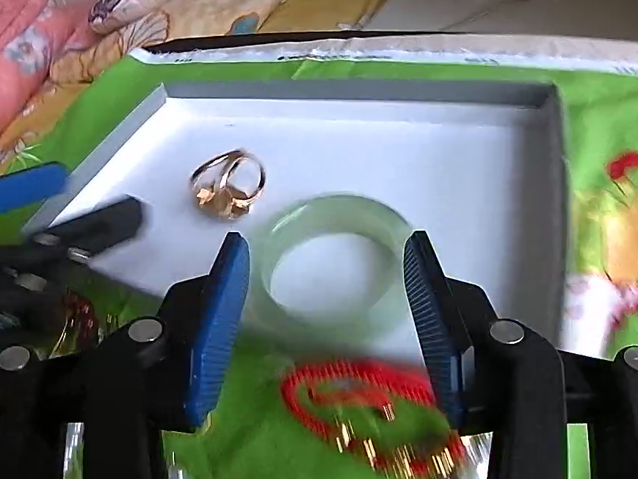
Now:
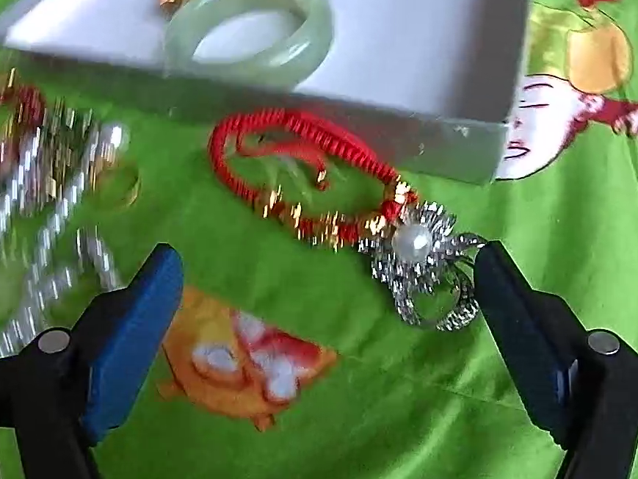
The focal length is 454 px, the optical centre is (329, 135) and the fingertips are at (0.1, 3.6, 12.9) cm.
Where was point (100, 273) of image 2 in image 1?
out of view
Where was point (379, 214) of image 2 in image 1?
[445, 450]
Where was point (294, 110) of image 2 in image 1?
[363, 359]
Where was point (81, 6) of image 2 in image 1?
[117, 197]
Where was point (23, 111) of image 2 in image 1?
[78, 325]
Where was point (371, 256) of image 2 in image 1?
out of view
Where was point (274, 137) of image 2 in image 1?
[345, 384]
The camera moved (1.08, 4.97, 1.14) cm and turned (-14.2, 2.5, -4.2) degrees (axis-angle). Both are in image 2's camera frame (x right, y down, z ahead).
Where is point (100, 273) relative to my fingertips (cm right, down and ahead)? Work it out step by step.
Match in image 1: out of view, so can't triangulate
Depth ~ 13.7 cm
Right of the camera ~ -7.9 cm
Down from the camera ~ 4.8 cm
From the fingertips = (right, down, depth) - fingertips = (-7.9, 4.8, 13.7) - (0.1, 3.6, 12.9) = (-8.0, 1.2, 0.8) cm
Would closing now pinch that exact spot? no
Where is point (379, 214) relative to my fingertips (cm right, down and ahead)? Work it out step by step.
Match in image 1: (445, 450)
Lens distortion: too large to triangulate
Depth ~ 13.6 cm
Right of the camera = (x - centre x) * depth / focal length = (379 - 329) * 13.6 / 454 = 1.5 cm
Down from the camera = (y - centre y) * depth / focal length = (214 - 135) * 13.6 / 454 = 2.4 cm
From the fingertips = (right, down, depth) - fingertips = (1.5, 2.4, 13.6) - (0.1, 3.6, 12.9) = (1.4, -1.2, 0.7) cm
Would closing now pinch that exact spot? maybe
